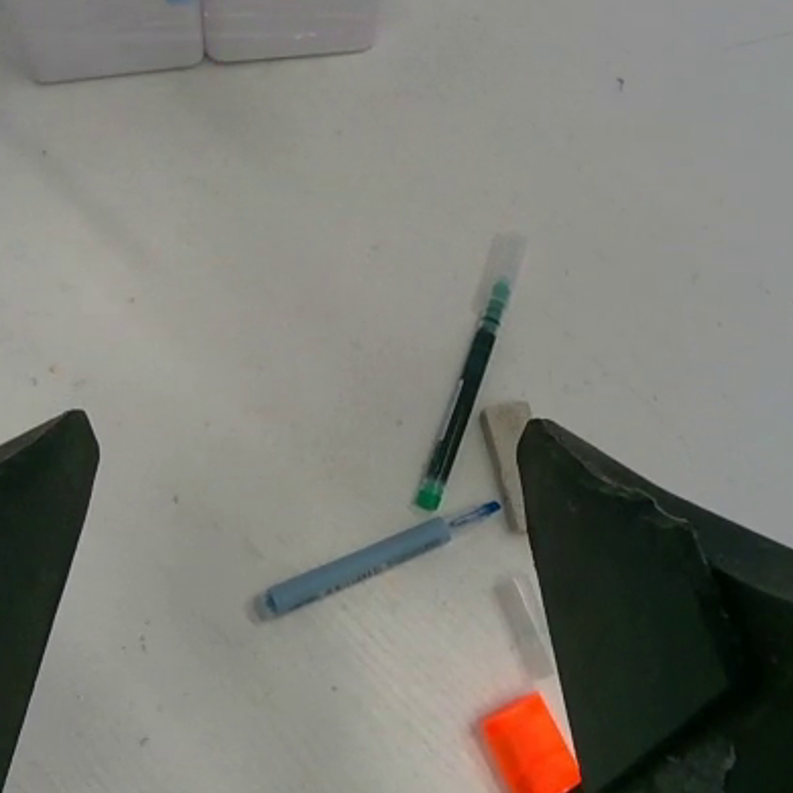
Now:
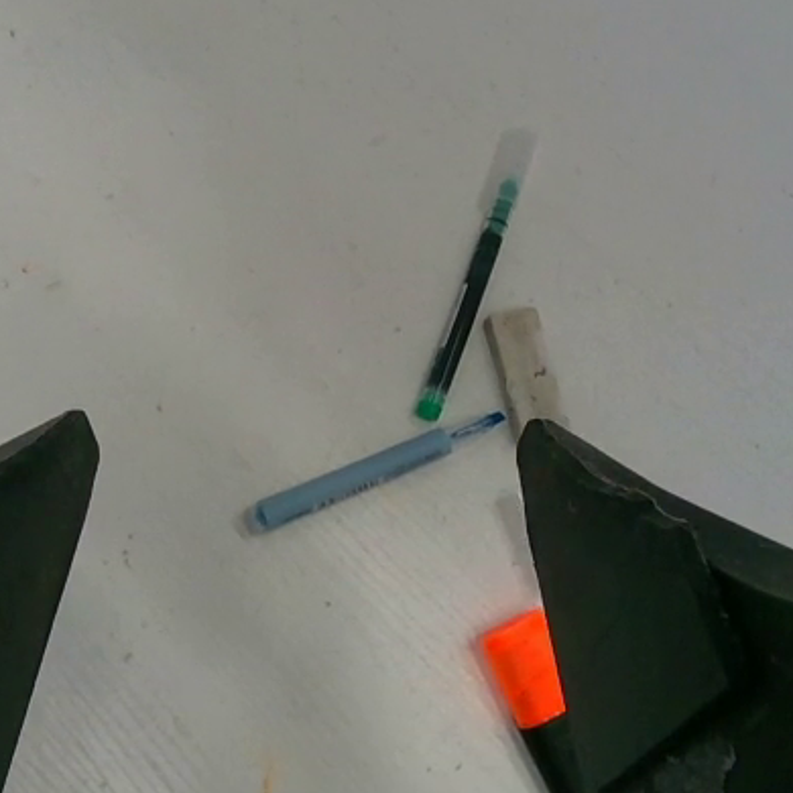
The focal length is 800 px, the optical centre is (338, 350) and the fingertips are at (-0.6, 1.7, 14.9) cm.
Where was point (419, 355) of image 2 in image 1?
[419, 447]
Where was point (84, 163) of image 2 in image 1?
[109, 270]
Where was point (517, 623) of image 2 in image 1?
[516, 706]
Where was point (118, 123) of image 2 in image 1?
[141, 232]
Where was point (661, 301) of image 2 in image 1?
[647, 394]
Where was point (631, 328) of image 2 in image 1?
[618, 419]
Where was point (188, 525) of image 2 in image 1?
[201, 611]
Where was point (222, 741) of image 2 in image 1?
out of view
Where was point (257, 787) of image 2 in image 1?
out of view
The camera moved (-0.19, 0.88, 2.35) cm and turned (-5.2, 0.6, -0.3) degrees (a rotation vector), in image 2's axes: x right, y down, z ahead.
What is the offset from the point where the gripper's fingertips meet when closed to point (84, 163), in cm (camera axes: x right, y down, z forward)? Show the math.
Same point in image 1: (109, 270)
Lens distortion: small
Corrected for the turn = (109, 270) rotated by (5.2, -0.6, 0.3) degrees = (97, 194)
Disparity in y = 194 - 163 = 31 px
Pixels from centre = 194 - 350 = -156 px
Depth = (focal length * move down - pixels from centre * move ahead) / disparity = (800 * 0.88 - (-156) * 2.35) / 31 = (704 - (-366.6)) / 31 = 1070.6 / 31 = 34.5 cm
Right of the camera = (x - centre x) * depth / focal length = (84 - 338) * 34.5 / 800 = -11.0 cm
Down from the camera = (y - centre y) * depth / focal length = (163 - 350) * 34.5 / 800 = -8.1 cm
From the fingertips = (right, down, depth) - fingertips = (-11.0, -8.1, 34.5) - (-0.6, 1.7, 14.9) = (-10.4, -9.8, 19.6) cm
Between the fingers? no
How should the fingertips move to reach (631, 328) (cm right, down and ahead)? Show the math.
Same point in image 1: (618, 419)
Lens distortion: small
Corrected for the turn = (618, 419) rotated by (5.2, -0.6, 0.3) degrees = (607, 348)
Disparity in x = 607 - 631 = -24 px
Pixels from centre = 607 - 338 = 269 px
Depth = (focal length * move right - pixels from centre * move ahead) / disparity = (800 * (-0.19) - 269 * 2.35) / (-24) = (-152 - 632.15) / (-24) = -784.15 / (-24) = 32.7 cm
Right of the camera = (x - centre x) * depth / focal length = (631 - 338) * 32.7 / 800 = 12.0 cm
Down from the camera = (y - centre y) * depth / focal length = (328 - 350) * 32.7 / 800 = -0.9 cm
From the fingertips = (right, down, depth) - fingertips = (12.0, -0.9, 32.7) - (-0.6, 1.7, 14.9) = (12.6, -2.6, 17.8) cm
Between the fingers? no
